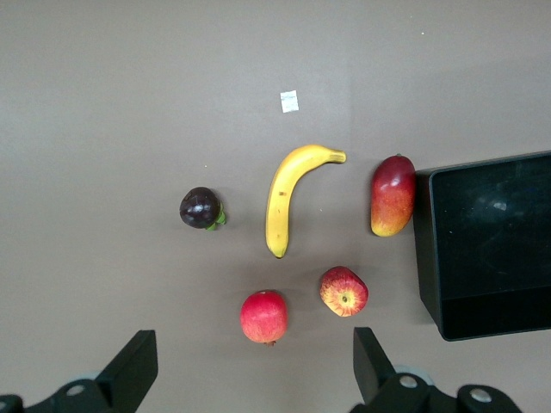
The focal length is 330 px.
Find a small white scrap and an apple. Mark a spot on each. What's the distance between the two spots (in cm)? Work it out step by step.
Small white scrap: at (289, 102), depth: about 50.3 cm
Apple: at (343, 292), depth: about 48.8 cm
Difference in the image plane: about 29.3 cm
Depth difference = 50.3 - 48.8 = 1.5 cm
Total distance = sqrt(difference in the image plane^2 + depth difference^2) = sqrt(29.3^2 + 1.5^2) = 29.3 cm
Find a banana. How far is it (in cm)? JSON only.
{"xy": [308, 157], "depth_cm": 48.9}
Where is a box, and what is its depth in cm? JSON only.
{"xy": [483, 212], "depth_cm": 52.2}
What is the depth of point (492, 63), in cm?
48.2
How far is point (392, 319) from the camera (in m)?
0.56
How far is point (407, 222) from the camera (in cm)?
49.1
